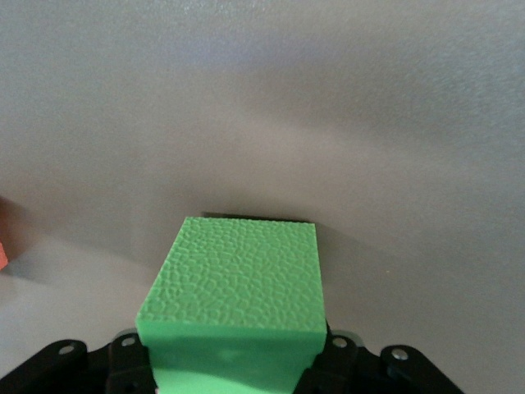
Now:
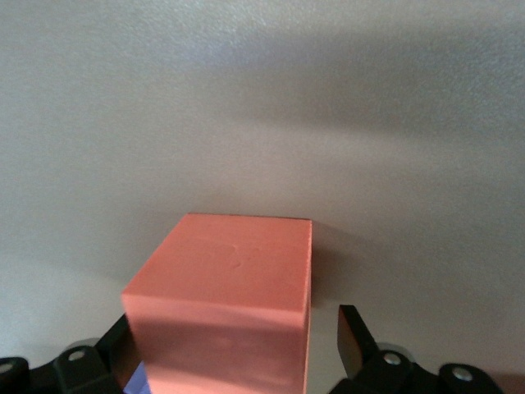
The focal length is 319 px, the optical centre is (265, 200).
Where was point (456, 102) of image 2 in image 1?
[37, 104]
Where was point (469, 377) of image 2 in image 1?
on the gripper
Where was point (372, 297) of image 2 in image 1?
[43, 254]
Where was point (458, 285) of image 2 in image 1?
[97, 252]
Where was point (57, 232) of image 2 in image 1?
out of view
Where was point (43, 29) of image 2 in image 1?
out of view
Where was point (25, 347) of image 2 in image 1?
out of view
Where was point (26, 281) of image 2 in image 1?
out of view
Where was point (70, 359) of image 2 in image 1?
on the gripper
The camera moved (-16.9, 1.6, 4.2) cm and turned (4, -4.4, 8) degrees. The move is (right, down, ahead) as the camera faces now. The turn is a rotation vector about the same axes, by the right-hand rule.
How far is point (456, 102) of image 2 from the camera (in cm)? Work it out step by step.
Match in image 1: (37, 104)
Lens distortion: small
Without the rotation = (37, 104) rotated by (-4, 4.4, -8) degrees = (66, 161)
Parallax in x = 66 - 456 = -390 px
Pixels from centre = 66 - 265 = -199 px
Depth = (focal length * move right - pixels from centre * move ahead) / parallax = (319 * (-16.9) - (-199) * 4.2) / (-390) = (-5391.1 - (-835.8)) / (-390) = -4555.3 / (-390) = 11.7 cm
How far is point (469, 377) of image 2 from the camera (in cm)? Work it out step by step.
Match in image 1: it moves with the camera, so can't triangulate
Depth: about 9.3 cm
